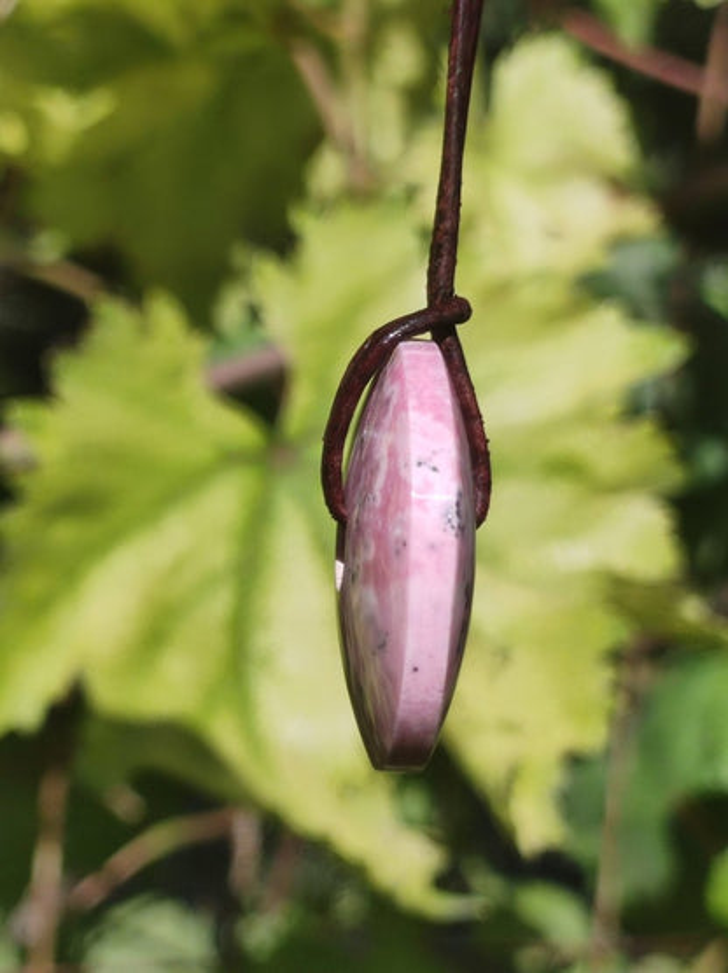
- depth reading for the plant stem at 615,800: 25.9 cm
- the pink stone pendant at 406,559 to the grape leaf at 527,410 dist: 9.2 cm
- distance camera to the pink stone pendant at 406,559: 14.3 cm
